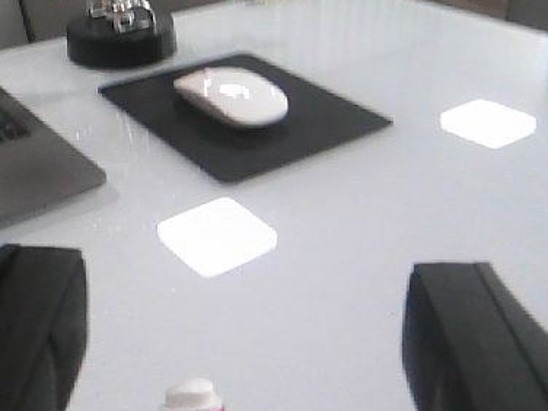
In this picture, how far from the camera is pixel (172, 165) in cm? 51 cm
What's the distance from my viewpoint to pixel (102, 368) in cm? 34 cm
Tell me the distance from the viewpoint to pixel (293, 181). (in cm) 49 cm
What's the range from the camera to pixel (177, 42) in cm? 73 cm
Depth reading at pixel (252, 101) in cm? 55 cm
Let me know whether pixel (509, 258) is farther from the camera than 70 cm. nope
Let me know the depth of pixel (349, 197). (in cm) 48 cm
